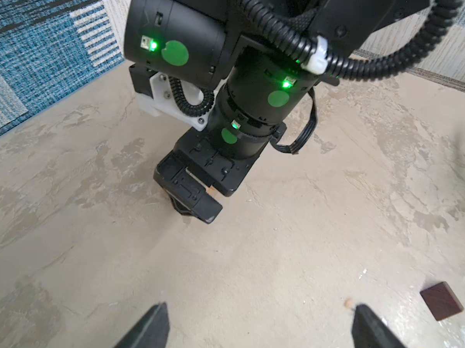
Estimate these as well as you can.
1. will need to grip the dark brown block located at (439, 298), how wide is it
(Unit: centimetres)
3.2 cm
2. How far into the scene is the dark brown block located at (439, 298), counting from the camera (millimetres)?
297 mm
